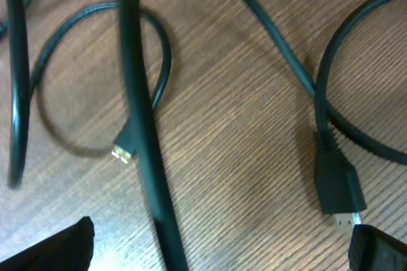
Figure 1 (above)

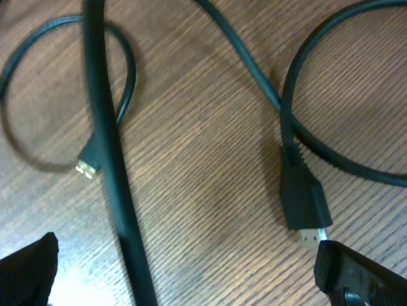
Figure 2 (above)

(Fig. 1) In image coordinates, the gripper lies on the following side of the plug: left.
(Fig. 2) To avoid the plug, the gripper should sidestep left.
